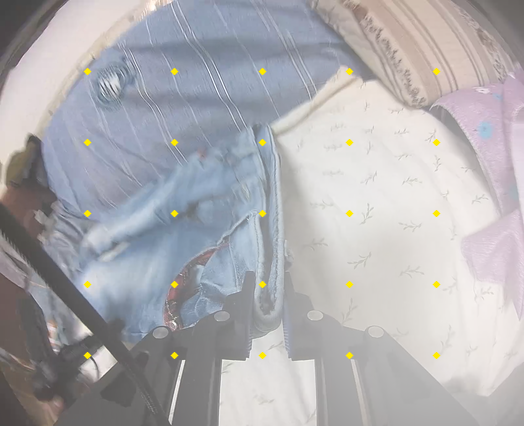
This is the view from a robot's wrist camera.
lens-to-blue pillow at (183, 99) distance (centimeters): 31
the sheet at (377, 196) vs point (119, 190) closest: sheet at (377, 196)
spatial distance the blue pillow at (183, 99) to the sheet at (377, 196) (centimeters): 37
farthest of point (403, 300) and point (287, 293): point (403, 300)
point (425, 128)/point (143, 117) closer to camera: point (425, 128)
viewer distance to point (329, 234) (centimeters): 19
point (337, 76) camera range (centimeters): 25
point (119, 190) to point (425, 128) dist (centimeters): 66
